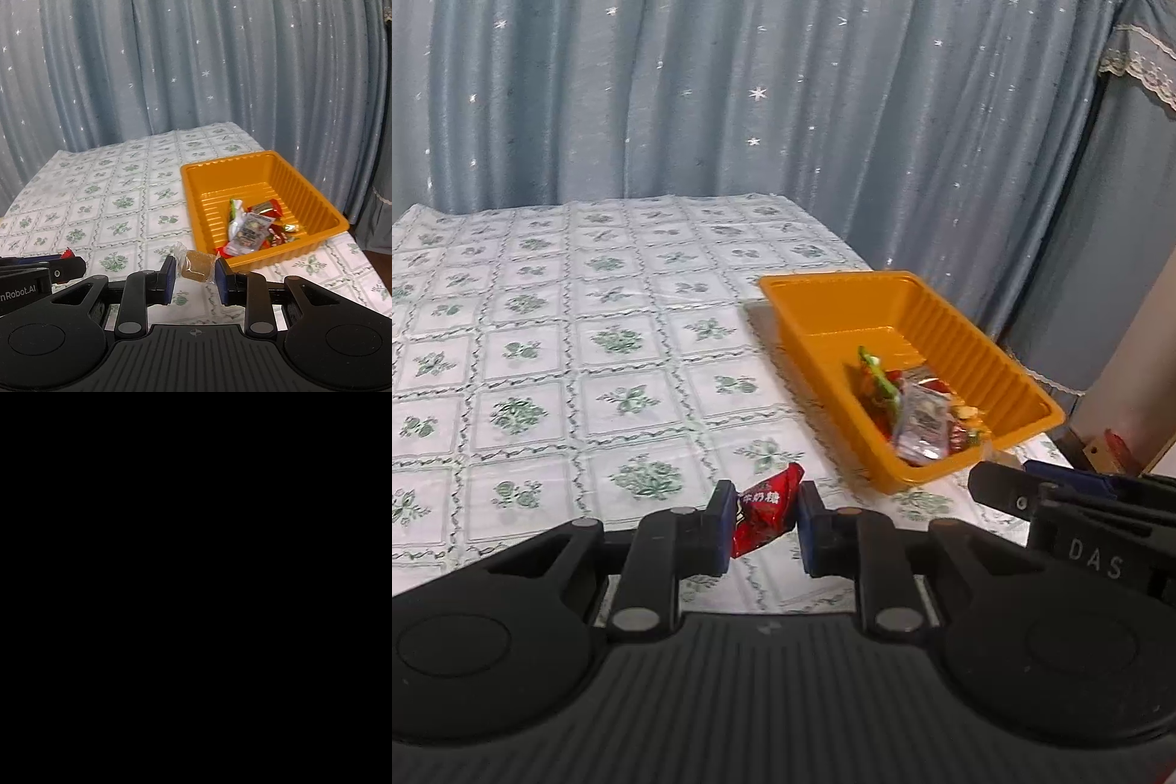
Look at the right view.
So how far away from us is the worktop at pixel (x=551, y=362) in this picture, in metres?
0.394 m, roughly.
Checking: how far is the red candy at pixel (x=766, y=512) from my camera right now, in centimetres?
It's about 14.4 cm away.
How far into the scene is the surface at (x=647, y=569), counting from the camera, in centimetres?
Depth: 7.5 cm.
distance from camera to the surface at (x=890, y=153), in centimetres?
Estimated at 93.7 cm.
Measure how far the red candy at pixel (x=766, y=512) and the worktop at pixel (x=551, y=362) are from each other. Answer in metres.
Around 0.338 m.
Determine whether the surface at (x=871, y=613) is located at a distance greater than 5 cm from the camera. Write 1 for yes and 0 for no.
1
